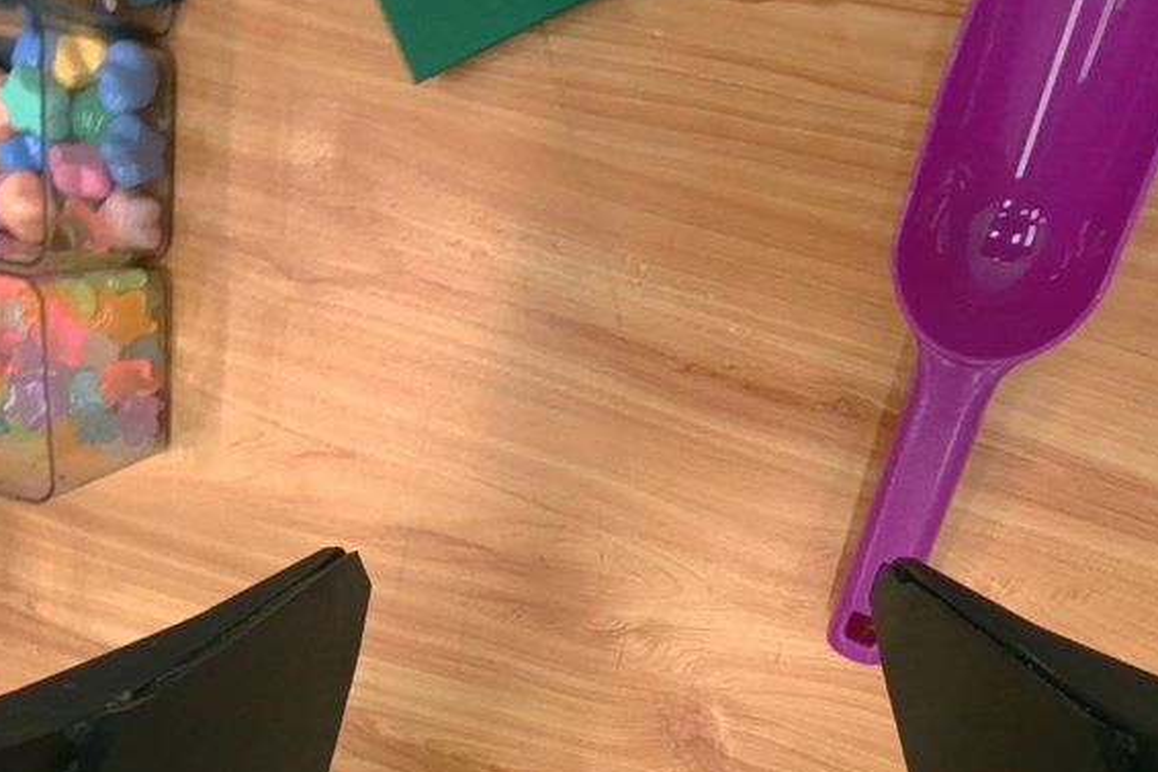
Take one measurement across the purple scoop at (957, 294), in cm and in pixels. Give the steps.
True size ≈ 5.0 cm
Edges: (892, 271), (1068, 333)
Size in pixels = sqrt((1068 - 892)^2 + (333 - 271)^2) = 187 px
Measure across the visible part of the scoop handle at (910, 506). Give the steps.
True size ≈ 2.1 cm
Edges: (876, 495), (944, 518)
Size in pixels = sqrt((944 - 876)^2 + (518 - 495)^2) = 72 px
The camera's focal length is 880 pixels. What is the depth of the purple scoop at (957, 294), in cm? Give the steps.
Depth = focal length * true size / size in pixels = 880 * 5.0 / 187 = 23.5 cm
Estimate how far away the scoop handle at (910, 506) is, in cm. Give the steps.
Depth = focal length * true size / size in pixels = 880 * 2.1 / 72 = 25.7 cm
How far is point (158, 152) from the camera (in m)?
0.32
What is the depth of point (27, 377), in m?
0.33
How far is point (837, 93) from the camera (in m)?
0.28
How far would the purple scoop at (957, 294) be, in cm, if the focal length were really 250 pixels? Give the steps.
Depth = focal length * true size / size in pixels = 250 * 5.0 / 187 = 6.7 cm
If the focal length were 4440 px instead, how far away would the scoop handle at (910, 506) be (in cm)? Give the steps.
Depth = focal length * true size / size in pixels = 4440 * 2.1 / 72 = 129.5 cm
